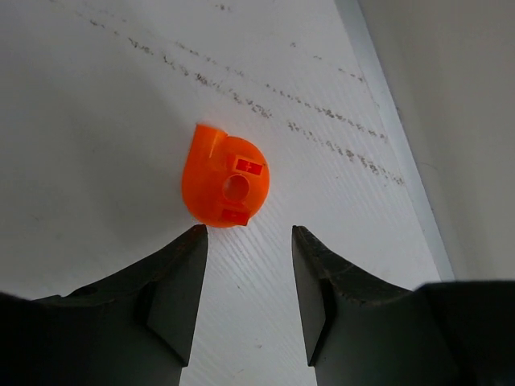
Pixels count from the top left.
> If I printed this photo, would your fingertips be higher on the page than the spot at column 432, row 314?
Yes.
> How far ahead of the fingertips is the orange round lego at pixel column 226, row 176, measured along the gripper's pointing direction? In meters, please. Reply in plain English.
Looking down the gripper's axis, the fingertips are behind the orange round lego at pixel column 226, row 176 by 0.020 meters.
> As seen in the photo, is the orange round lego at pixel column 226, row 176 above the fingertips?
Yes.
